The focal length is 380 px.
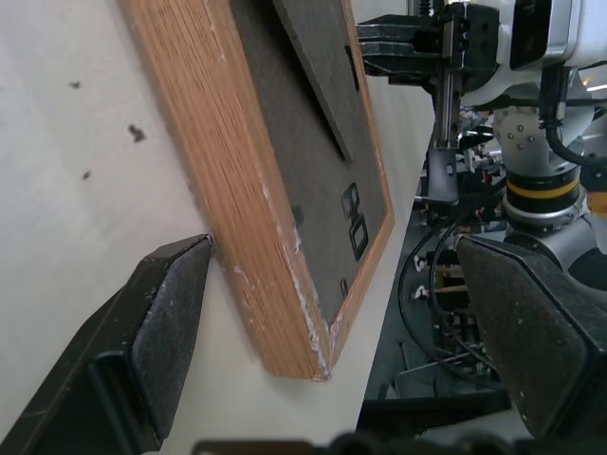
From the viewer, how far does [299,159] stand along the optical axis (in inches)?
4.64

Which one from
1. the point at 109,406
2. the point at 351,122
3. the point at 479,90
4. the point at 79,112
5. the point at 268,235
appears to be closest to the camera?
the point at 109,406

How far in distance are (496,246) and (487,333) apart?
0.020 m

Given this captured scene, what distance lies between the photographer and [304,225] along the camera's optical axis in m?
0.117

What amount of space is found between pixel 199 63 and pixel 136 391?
0.074 m

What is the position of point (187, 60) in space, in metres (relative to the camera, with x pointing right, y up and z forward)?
(-0.029, 0.042, 0.091)

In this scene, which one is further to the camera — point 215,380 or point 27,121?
point 215,380

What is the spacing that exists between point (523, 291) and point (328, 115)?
0.309 feet

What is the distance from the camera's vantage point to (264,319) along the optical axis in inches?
4.57

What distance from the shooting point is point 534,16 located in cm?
18.2

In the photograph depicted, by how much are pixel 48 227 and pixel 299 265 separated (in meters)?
0.062

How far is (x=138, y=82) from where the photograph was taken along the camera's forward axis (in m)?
0.092

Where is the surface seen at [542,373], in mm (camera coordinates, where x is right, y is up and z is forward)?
(44, -27, 68)

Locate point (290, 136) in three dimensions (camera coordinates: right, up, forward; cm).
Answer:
(-0.4, 2.8, 11.4)

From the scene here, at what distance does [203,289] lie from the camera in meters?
0.093

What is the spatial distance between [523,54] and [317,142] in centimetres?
13.9

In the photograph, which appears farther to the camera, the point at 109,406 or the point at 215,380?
the point at 215,380

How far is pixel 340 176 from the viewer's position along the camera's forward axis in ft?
0.507

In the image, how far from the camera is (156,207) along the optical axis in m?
0.094

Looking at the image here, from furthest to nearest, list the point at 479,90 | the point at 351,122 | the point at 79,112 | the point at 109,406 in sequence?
the point at 479,90
the point at 351,122
the point at 79,112
the point at 109,406

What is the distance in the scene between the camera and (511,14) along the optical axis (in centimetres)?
21.1

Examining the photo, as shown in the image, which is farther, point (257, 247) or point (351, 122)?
point (351, 122)

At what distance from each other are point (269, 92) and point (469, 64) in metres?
0.152
